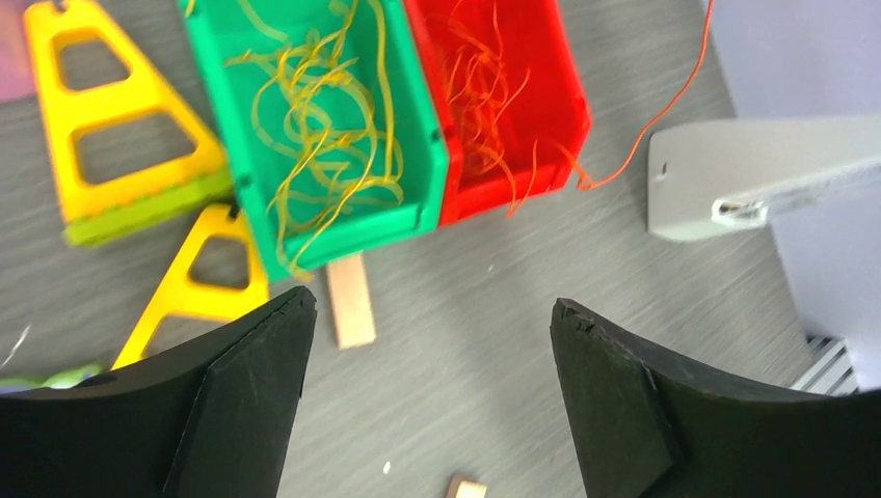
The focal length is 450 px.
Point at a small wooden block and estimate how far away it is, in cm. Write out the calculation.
Pixel: (350, 301)
Edges: (329, 305), (369, 298)
Apparent size = √((369 − 329)² + (305 − 298)²) = 41 px
True size ≈ 2.8 cm
Depth = focal length × true size ÷ apparent size = 450 × 2.8 ÷ 41 = 30.7 cm
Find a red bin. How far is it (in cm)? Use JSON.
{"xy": [545, 83], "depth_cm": 34.3}
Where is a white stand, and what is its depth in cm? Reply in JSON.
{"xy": [727, 176], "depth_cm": 38.4}
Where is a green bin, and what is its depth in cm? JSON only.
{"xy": [353, 241], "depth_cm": 29.0}
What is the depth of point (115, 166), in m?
0.271
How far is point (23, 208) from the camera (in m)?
0.254
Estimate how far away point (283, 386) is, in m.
0.119
